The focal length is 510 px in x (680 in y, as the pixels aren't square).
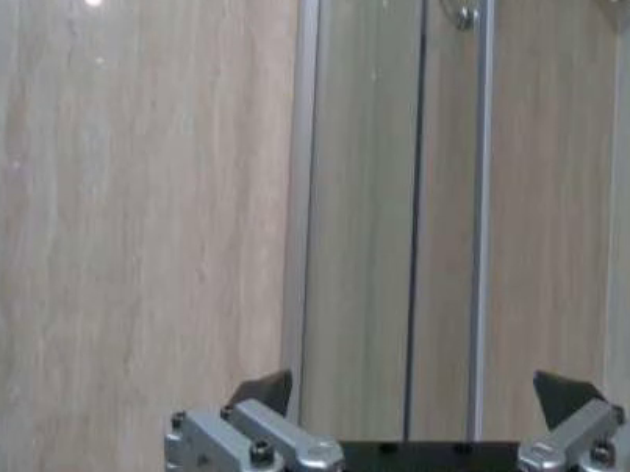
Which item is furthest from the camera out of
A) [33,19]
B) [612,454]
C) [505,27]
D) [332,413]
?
[505,27]

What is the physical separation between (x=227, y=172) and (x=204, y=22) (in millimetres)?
190

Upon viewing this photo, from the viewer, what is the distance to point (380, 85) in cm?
91.5

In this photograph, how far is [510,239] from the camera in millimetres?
1106

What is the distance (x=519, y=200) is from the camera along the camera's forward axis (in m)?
1.114

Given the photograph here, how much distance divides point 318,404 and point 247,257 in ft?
0.757

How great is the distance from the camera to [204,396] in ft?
2.903

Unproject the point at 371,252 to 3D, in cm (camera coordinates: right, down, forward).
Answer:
(11.0, 2.3, 97.6)

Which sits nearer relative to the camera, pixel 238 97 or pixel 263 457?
pixel 263 457

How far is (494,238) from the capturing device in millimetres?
1093

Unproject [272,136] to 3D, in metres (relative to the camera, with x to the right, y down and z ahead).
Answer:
(-0.071, -0.132, 0.913)

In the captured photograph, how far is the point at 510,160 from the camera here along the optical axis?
3.618 ft

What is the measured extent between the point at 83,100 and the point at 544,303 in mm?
981

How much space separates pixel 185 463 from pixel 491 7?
0.486 meters

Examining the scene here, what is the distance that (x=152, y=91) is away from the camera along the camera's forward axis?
851 mm

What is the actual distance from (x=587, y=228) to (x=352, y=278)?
2.107 ft

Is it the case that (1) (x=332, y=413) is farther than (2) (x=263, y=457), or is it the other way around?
(1) (x=332, y=413)

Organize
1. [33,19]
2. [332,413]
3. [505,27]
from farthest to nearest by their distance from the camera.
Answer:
[505,27] > [332,413] > [33,19]

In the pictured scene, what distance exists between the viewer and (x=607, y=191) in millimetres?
1199

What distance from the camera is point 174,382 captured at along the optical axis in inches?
34.25

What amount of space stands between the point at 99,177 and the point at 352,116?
0.421m

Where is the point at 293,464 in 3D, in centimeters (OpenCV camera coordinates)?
(-0.5, 4.6, 13.9)

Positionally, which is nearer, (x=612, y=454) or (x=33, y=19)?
(x=612, y=454)
